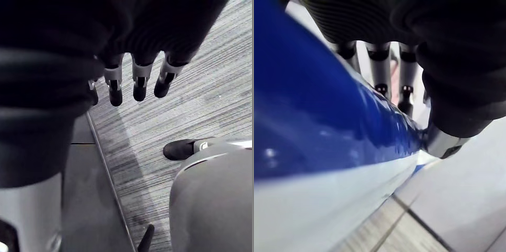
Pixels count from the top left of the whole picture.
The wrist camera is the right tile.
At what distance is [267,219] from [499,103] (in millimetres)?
97

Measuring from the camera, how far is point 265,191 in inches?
1.96

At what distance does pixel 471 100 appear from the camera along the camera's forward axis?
69 mm

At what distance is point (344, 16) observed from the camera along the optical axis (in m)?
0.08

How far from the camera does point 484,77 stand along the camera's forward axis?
58mm

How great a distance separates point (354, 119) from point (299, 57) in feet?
0.13

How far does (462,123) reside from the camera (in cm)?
8.5

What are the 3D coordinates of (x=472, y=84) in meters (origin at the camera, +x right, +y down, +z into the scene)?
(0.038, -0.017, 0.062)

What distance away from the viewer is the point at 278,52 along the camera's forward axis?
7.4 centimetres

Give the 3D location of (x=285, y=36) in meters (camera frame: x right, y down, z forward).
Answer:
(-0.040, -0.038, 0.074)

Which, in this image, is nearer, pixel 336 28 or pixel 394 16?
pixel 394 16

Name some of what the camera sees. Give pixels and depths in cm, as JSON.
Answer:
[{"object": "blue-and-white tube", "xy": [304, 131], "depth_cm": 5.6}]

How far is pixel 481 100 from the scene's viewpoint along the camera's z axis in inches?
2.59

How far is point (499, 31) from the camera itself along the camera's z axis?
0.04 metres

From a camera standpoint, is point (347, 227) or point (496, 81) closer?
point (496, 81)

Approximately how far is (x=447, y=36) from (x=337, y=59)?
5.9 cm

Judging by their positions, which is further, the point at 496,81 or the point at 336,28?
the point at 336,28

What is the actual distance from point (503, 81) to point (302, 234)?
96 millimetres
